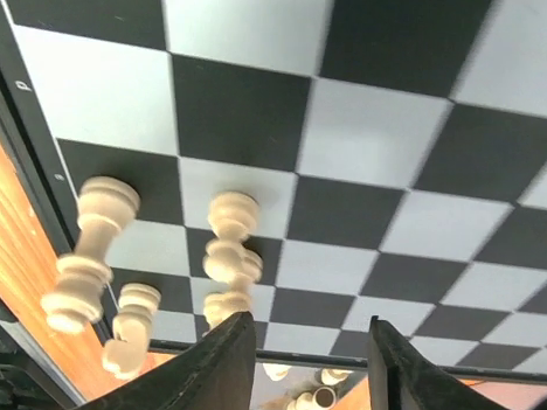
Do you know how wide the pawn @ (x=125, y=348) is? (in centimetres)
=> 1.5 cm
The length of the pawn @ (x=125, y=348) is what?
A. 7.9 cm B. 4.0 cm
=> B
Tell me how far into the scene the pawn @ (x=125, y=348) sits, measured from the camera.
A. 20.1 cm B. 32.5 cm
=> A
